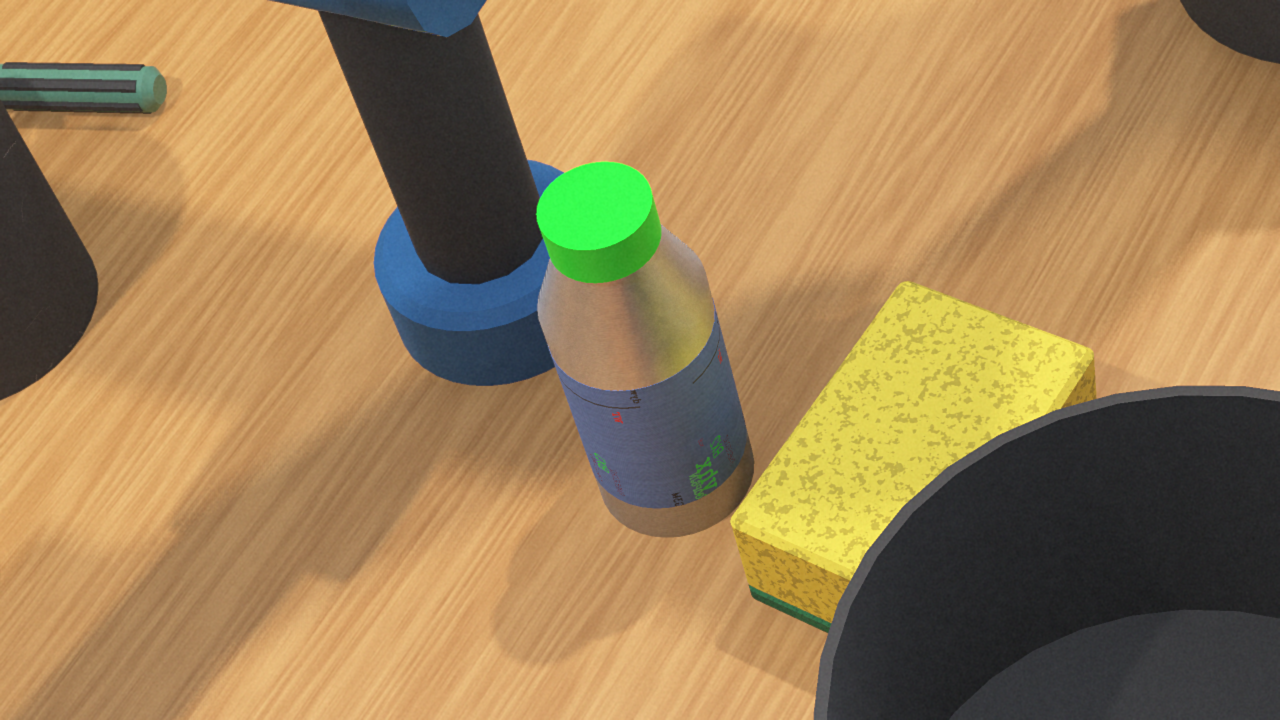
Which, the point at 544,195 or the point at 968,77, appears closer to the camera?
the point at 544,195

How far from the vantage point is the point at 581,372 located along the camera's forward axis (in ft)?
2.000

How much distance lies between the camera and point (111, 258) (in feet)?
2.552

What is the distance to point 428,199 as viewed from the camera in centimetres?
66.4

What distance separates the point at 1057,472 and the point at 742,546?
98 mm

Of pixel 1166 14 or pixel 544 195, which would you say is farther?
pixel 1166 14

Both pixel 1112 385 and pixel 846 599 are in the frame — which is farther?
pixel 1112 385

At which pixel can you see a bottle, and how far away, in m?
(640,355), 0.600 m

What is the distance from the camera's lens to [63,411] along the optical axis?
739mm

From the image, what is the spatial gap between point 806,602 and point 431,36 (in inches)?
7.18

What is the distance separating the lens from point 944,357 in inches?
25.06

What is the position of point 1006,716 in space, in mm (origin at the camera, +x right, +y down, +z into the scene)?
(96, 93, 604)

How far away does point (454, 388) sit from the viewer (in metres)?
0.714

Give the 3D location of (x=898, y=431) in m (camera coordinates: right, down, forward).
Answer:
(0.070, 0.019, 0.624)

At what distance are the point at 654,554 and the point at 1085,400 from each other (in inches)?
5.07

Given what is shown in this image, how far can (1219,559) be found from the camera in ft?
1.946

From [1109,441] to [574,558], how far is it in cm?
17.5

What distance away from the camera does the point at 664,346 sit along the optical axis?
0.601 metres
